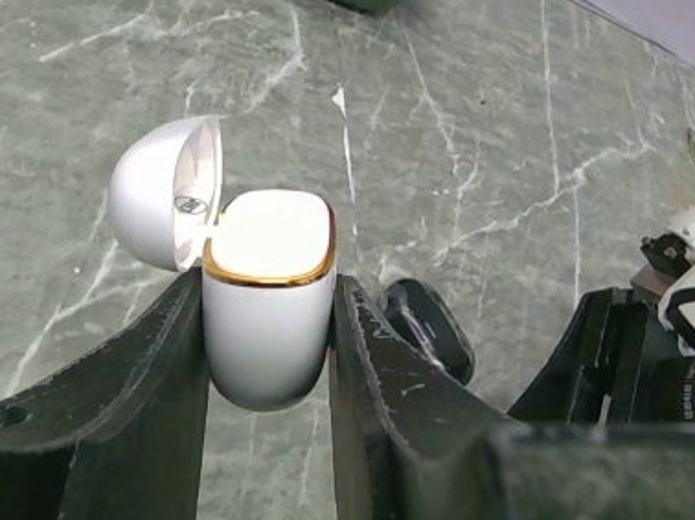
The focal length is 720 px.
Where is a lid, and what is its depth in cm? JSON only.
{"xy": [166, 180], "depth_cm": 12.2}
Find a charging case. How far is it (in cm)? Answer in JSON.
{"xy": [263, 248], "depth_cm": 11.8}
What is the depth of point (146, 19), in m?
0.443
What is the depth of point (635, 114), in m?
0.712
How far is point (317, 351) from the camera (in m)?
0.120
